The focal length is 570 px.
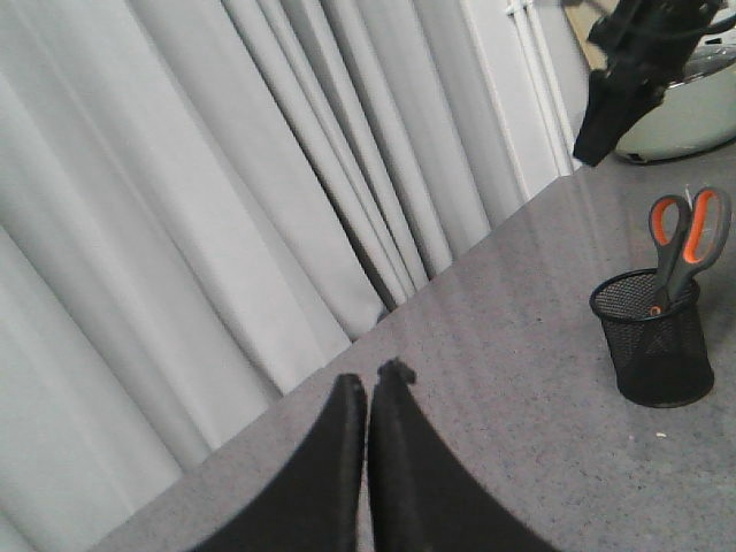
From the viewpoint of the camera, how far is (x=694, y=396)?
490mm

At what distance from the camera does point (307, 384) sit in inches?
30.08

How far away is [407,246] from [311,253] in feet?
0.612

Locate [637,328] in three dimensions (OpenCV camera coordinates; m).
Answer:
(0.224, 0.063, 0.476)

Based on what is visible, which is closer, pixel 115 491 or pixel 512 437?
pixel 512 437

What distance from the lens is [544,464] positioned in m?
0.494

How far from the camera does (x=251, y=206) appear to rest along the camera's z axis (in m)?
0.718

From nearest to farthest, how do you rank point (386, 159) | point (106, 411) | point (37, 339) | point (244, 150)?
point (37, 339)
point (106, 411)
point (244, 150)
point (386, 159)

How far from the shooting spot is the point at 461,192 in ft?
3.309

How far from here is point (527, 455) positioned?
1.671ft

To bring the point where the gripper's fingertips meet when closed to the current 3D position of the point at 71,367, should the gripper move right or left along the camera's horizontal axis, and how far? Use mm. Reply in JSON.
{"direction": "left", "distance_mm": 303}

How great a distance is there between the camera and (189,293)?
0.693 meters

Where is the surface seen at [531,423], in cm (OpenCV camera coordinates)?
(15.5, 16.3, 54.3)

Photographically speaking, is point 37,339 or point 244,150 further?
point 244,150

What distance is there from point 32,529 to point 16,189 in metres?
0.355

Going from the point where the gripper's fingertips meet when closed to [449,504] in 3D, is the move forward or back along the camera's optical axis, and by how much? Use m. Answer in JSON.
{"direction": "back", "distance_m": 0.046}

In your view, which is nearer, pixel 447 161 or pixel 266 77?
pixel 266 77

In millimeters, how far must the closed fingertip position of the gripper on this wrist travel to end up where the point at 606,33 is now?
394

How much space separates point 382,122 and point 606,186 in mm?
427

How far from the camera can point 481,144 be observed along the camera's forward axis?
104.7 centimetres

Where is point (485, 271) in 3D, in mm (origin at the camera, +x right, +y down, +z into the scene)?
(182, 29, 880)

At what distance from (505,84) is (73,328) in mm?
824

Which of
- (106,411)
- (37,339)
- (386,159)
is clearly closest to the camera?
(37,339)

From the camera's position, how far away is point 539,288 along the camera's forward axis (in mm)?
773

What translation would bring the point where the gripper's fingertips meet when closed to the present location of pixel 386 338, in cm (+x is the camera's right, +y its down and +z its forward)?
(2.6, 8.8, 68.6)

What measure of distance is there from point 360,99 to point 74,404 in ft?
1.871

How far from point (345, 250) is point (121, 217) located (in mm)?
336
